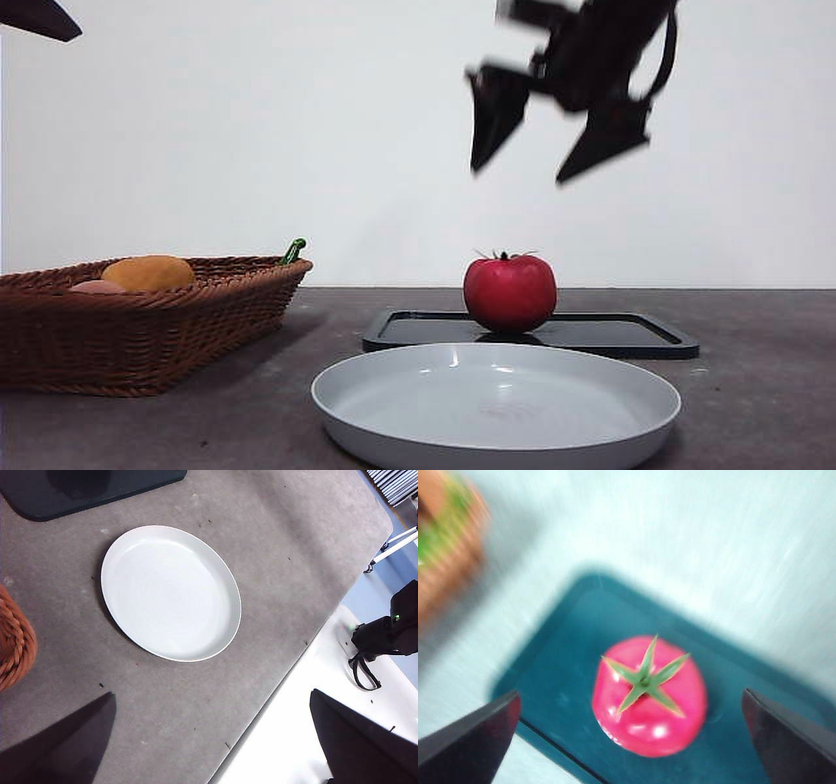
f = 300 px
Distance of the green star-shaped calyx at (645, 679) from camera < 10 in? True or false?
true
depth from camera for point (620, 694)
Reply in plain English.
Around 7.4 in.
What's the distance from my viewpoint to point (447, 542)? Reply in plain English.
It's roughly 9.4 in from the lens.
